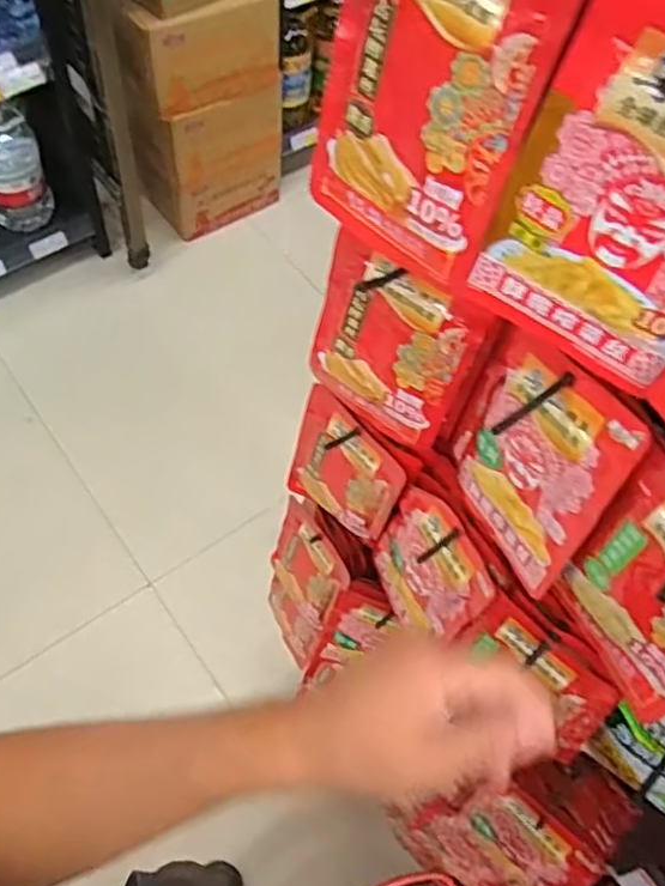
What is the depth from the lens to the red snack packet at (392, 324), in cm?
48.9
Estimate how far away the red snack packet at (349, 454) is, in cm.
63.4
